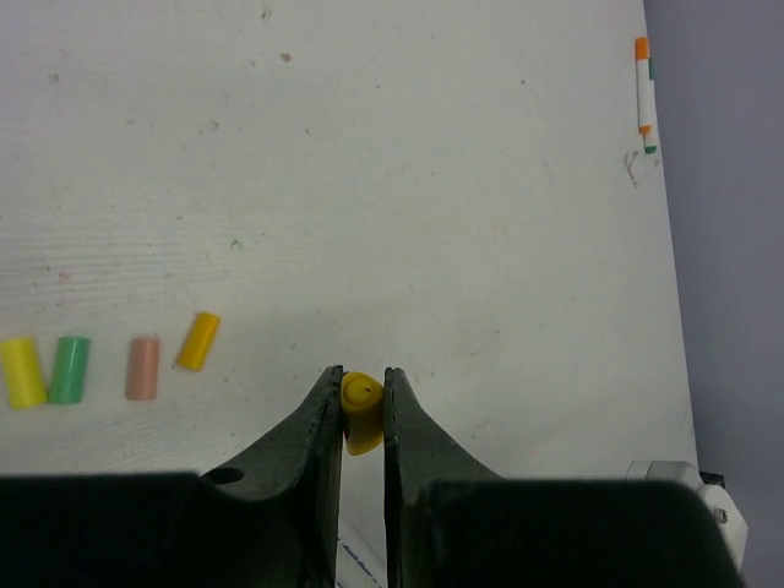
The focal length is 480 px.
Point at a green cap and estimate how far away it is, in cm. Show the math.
Pixel: (66, 388)
Edges: (63, 404), (76, 338)
Apparent span = sqrt((76 - 63)**2 + (404 - 338)**2) = 67 px
Physical span ~ 3.0 cm
Depth = focal length * physical span / apparent span = 480 * 3.0 / 67 = 21.5 cm
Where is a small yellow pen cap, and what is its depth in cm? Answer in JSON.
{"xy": [360, 391], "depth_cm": 12.9}
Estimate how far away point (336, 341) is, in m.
0.310
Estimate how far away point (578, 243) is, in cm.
49.1
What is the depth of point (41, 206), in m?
0.217
